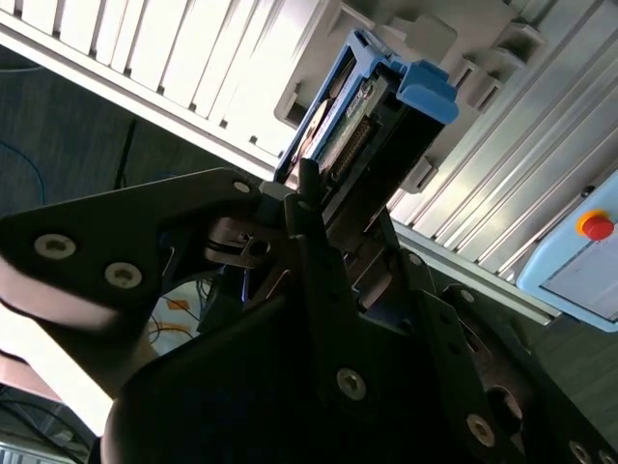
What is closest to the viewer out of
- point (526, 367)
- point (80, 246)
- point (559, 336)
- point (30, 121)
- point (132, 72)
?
point (80, 246)

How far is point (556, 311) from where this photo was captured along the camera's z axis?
23.26 inches

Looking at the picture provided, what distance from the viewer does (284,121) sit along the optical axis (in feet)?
1.450

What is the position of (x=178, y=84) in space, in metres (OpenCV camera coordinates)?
(-0.149, -0.167, 0.436)

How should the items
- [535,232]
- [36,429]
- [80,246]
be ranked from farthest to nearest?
[36,429] → [535,232] → [80,246]

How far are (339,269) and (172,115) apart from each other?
0.429m

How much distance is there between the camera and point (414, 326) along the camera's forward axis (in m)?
0.097

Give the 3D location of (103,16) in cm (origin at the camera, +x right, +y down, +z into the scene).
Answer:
(-21.7, -22.6, 40.2)

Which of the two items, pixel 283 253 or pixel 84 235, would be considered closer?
pixel 84 235

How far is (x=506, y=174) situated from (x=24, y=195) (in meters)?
1.684

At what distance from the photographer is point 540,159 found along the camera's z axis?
0.465 meters

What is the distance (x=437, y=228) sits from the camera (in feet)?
1.714

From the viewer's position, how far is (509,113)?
0.437 meters

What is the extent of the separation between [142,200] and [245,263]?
3.5 cm

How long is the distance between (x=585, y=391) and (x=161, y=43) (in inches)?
98.23

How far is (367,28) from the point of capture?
363mm

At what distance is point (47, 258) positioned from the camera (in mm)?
67

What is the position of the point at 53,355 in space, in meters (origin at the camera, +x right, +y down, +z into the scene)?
(-0.045, 0.022, 0.067)

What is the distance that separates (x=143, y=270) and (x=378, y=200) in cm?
8.5

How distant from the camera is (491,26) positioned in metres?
0.384

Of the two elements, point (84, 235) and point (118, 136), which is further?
point (118, 136)

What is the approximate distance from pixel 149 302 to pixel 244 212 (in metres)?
0.045
